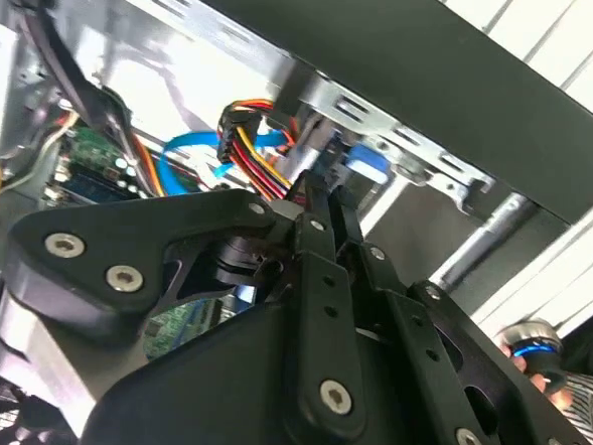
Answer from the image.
Camera-to-pixel 557,272 range (centimetres)? Number only.
Answer: 39.4
Camera-to-pixel 471,176 range (centimetres)? Number only.
Answer: 15.6
What's the camera's distance to pixel 589,403 (centimetres)? Number only.
Answer: 69.2
is pixel 303,309 nearer to camera compared to pixel 253,90
(yes/no)
Answer: yes
Can you measure pixel 589,403 to pixel 471,176 (centimetres)? Number only.
Answer: 77.3
What's the distance to pixel 24,179 from the camera position (centimetres)? Number only.
Answer: 32.3
Give the depth of pixel 525,178 relative to the camera. (Unit: centimetres) Number only.
Answer: 15.0
Taking depth into account, what's the distance between pixel 525,178 and pixel 303,309 (centimetres)? Number only.
Answer: 11.5
